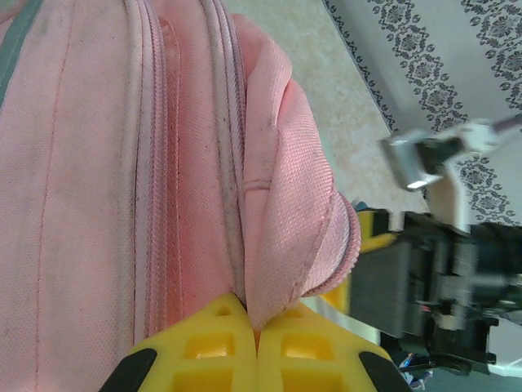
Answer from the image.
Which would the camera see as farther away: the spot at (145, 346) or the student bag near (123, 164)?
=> the student bag near (123, 164)
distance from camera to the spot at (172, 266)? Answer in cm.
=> 10.8 centimetres
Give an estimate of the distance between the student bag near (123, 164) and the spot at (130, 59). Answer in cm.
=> 4.0 centimetres
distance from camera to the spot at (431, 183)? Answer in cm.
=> 21.1 centimetres
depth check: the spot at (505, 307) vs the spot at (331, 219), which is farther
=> the spot at (505, 307)
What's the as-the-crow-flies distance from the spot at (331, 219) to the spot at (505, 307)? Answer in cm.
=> 20.8 centimetres
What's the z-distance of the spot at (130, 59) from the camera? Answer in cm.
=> 11.8 centimetres
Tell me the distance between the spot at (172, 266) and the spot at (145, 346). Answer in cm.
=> 4.3 centimetres
